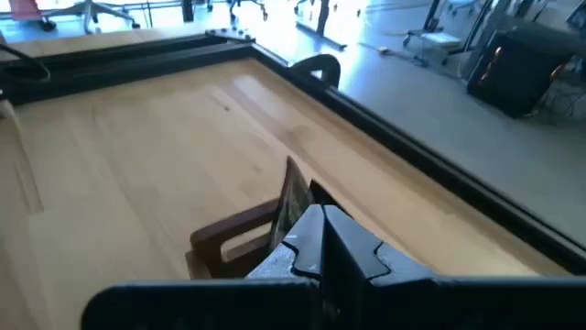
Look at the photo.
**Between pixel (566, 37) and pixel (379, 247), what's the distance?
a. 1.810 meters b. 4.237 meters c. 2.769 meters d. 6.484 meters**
c

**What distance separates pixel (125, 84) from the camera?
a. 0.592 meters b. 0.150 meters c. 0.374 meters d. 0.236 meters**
c

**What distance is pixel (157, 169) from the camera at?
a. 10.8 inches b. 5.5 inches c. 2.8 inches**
a

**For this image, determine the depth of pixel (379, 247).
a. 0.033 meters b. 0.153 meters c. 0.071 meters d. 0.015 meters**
c

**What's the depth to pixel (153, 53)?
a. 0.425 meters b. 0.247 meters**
a

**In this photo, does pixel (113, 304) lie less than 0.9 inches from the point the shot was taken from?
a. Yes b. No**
b

